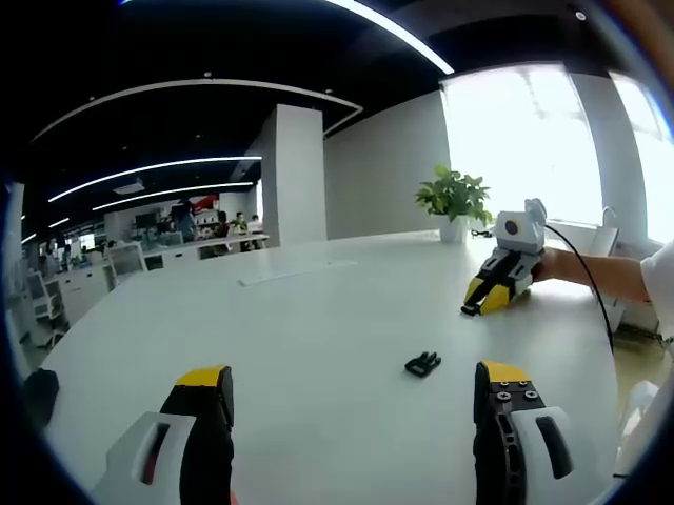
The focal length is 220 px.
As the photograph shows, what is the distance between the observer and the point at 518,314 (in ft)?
0.726

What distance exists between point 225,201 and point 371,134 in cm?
377.7

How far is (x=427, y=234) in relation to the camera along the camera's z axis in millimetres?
1266

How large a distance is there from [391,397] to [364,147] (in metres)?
3.536

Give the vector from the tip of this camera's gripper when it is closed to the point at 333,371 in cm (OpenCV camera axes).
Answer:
(-0.8, 3.6, 4.2)

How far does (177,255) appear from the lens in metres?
1.729

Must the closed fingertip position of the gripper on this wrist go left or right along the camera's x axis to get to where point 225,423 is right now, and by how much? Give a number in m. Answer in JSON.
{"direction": "left", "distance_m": 0.042}

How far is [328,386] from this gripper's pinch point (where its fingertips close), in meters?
0.048

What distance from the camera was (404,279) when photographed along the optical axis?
0.414m

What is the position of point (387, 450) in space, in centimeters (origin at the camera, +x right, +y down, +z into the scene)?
(2.2, 10.2, 8.9)

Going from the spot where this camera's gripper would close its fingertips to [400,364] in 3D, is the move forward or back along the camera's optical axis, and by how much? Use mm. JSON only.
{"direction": "forward", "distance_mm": 45}

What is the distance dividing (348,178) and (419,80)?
1986 millimetres

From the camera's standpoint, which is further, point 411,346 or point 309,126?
point 309,126

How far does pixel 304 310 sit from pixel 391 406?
7.45 inches

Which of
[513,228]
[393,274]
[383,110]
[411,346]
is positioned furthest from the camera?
[383,110]

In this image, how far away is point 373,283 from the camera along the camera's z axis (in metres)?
0.399

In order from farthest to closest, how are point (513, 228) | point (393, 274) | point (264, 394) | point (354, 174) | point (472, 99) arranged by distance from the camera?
1. point (354, 174)
2. point (472, 99)
3. point (393, 274)
4. point (513, 228)
5. point (264, 394)

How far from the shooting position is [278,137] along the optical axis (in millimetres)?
2595

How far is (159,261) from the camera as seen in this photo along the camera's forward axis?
164.2 cm

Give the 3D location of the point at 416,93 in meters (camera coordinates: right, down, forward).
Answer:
(0.939, -2.309, 2.235)

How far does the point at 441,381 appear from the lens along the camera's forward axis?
0.465ft

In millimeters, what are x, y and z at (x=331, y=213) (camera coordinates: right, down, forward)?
(-281, -940, 3987)

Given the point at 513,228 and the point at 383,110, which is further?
the point at 383,110

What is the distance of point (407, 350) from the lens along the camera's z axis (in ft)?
0.618

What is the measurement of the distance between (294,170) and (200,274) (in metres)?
2.710

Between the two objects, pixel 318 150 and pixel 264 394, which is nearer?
pixel 264 394

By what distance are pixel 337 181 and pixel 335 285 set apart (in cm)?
366.3
